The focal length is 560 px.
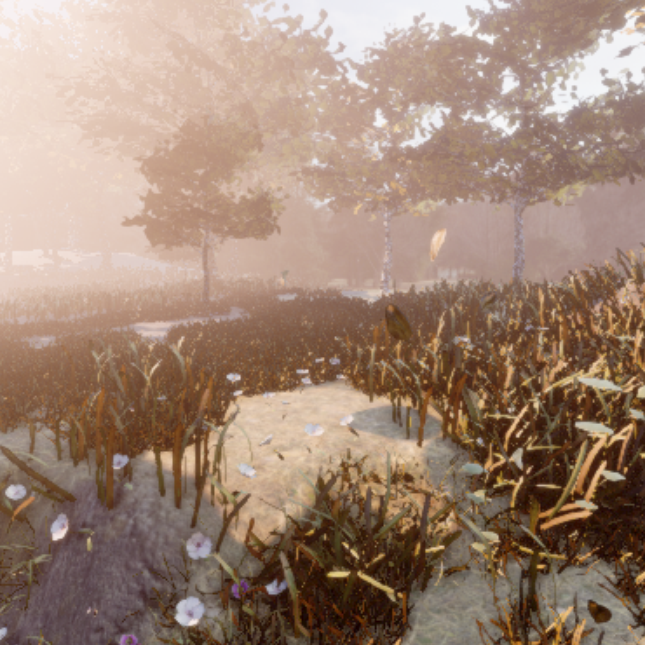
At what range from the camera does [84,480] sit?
6.92 metres

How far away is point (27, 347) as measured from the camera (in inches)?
651

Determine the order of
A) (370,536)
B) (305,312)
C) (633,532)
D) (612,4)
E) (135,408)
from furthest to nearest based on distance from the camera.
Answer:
(612,4) → (305,312) → (135,408) → (633,532) → (370,536)

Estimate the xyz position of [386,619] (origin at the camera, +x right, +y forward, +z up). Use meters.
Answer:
(0.52, 5.13, -2.56)

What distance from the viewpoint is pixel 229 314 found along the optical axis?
25.9 meters

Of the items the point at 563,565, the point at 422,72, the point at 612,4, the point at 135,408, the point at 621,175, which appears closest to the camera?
the point at 563,565

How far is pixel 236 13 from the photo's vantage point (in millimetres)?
36414

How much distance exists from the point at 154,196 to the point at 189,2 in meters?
19.7

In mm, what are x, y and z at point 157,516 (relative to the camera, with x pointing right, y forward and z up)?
(-1817, 6103, -2089)

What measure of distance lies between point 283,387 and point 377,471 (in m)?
3.42

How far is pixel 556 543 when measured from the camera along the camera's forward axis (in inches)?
242

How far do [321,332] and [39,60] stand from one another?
4208cm

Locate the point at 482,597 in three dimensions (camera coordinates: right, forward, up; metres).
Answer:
(1.52, 5.83, -2.65)

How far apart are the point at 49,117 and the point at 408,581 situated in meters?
52.7

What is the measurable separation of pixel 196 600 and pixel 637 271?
14.3 metres

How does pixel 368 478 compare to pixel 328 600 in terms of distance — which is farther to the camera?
pixel 368 478

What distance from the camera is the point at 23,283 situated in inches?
2274

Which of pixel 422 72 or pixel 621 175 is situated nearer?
pixel 621 175

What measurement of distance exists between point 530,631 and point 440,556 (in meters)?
0.95

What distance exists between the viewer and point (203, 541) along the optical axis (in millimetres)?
5585

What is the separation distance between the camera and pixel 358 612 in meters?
5.39

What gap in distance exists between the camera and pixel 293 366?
445 inches
